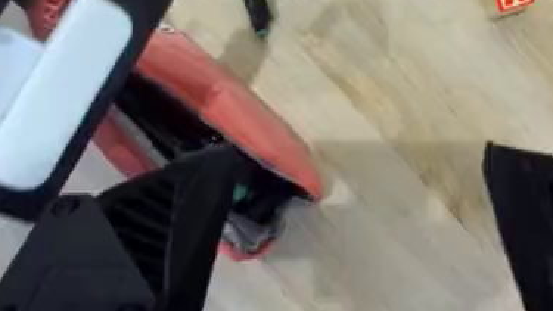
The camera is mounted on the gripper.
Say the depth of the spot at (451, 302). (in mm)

Close to 424 mm.

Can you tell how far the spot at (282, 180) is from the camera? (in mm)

The camera is 374 mm from the spot at (282, 180).

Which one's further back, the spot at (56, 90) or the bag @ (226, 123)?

The bag @ (226, 123), I'd say.

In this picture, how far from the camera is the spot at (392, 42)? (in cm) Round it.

Maybe 42 cm.

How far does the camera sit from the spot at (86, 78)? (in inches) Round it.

9 in, roughly.

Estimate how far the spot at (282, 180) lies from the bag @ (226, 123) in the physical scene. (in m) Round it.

roughly 0.07 m

